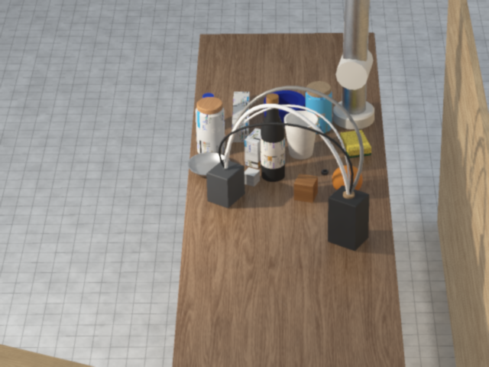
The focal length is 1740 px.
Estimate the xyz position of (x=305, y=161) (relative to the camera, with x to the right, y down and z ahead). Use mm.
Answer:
(155, -56, 4451)

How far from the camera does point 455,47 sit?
4762 mm

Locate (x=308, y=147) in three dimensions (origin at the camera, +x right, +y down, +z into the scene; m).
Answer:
(0.163, -0.093, 4.442)

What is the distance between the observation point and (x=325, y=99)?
177.21 inches

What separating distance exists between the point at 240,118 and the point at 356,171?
330mm

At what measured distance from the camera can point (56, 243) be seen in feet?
17.51

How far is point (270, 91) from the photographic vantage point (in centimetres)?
414.7

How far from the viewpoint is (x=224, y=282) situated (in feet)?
13.20

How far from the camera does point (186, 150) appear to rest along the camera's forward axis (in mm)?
5774

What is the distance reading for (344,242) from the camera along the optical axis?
4.12 meters

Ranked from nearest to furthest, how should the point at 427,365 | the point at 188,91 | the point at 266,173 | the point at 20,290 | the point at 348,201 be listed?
the point at 348,201 → the point at 266,173 → the point at 427,365 → the point at 20,290 → the point at 188,91

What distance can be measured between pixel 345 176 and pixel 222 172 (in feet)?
1.16

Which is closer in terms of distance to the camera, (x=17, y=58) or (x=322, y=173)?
(x=322, y=173)

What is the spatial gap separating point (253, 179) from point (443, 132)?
1.00 metres

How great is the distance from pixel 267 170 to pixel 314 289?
47.0 cm

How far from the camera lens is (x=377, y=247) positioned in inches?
162.56

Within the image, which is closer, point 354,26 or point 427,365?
point 354,26
